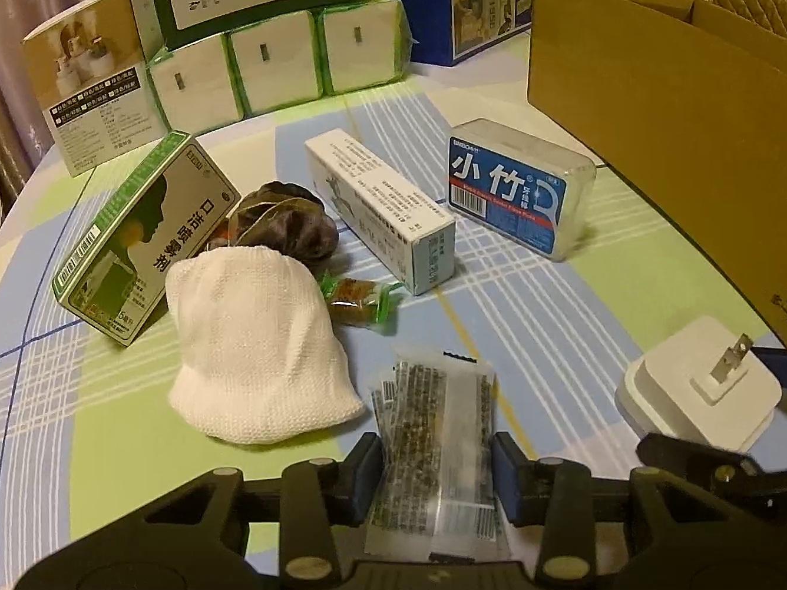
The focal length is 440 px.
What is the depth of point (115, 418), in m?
0.18
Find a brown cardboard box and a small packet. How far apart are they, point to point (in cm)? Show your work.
Brown cardboard box: pixel (779, 165), depth ≈ 16.0 cm
Small packet: pixel (356, 304), depth ≈ 20.4 cm
Offset in the image plane ≈ 22.2 cm
Depth offset = 20.4 - 16.0 = 4.4 cm
Total distance = √(offset in the image plane² + depth offset²) = √(22.2² + 4.4²) = 22.6 cm
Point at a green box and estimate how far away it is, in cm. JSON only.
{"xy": [177, 194], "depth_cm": 20.0}
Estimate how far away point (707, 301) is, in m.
0.22
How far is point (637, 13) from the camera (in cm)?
19.7
